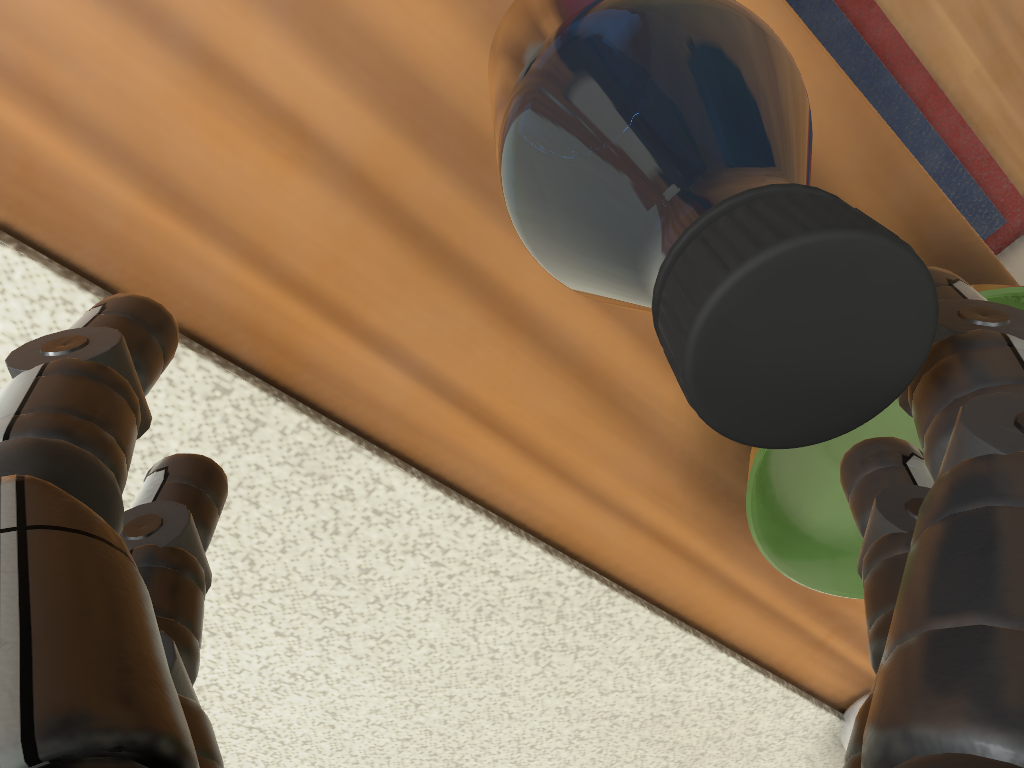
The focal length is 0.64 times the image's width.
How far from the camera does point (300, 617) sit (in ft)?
1.354

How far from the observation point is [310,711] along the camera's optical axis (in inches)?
18.41

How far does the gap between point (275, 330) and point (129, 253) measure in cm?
6.9

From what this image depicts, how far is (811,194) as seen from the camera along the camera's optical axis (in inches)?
3.15

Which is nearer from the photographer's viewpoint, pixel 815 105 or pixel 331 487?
pixel 815 105

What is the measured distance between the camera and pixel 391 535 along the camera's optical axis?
1.241 ft

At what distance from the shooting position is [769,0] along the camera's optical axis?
0.252 m

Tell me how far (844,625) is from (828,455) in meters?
0.169

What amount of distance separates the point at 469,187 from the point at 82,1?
6.08 inches

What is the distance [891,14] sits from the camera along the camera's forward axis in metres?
0.948

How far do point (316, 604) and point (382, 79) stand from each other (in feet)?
0.989

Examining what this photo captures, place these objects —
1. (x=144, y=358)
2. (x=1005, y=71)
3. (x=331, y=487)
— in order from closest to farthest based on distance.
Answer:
(x=144, y=358)
(x=331, y=487)
(x=1005, y=71)

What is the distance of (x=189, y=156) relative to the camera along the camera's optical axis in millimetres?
272

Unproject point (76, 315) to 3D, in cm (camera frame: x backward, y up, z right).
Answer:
(-29.5, 3.0, -19.3)

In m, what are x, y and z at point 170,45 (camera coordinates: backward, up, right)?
(-0.250, 0.127, -0.129)

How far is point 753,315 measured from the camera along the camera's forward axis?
74mm

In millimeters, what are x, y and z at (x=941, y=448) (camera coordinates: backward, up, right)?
(-83, -8, 53)

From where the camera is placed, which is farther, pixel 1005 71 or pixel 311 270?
pixel 1005 71

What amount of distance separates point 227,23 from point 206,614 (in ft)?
1.078

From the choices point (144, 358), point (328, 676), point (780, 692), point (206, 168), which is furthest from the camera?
point (780, 692)

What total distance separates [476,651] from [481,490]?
131 millimetres

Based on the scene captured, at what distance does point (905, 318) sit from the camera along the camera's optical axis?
2.97 inches

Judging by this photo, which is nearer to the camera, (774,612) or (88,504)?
(88,504)
